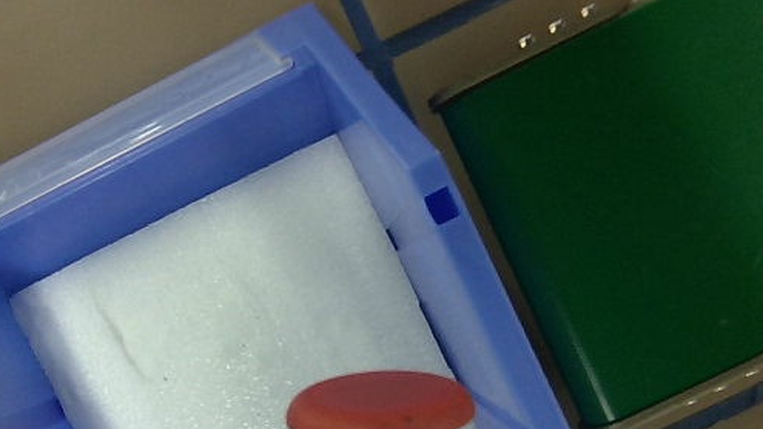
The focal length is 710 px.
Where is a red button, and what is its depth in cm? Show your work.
Pixel: (383, 418)
Edge pixels: (287, 418), (470, 418)
Apparent size = 470 − 287 = 183 px
Actual size ≈ 4.1 cm
Distance = focal length × actual size ÷ apparent size = 710 × 4.1 ÷ 183 = 15.9 cm
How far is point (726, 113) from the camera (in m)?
0.294
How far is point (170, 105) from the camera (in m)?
0.305
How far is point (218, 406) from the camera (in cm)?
33.9
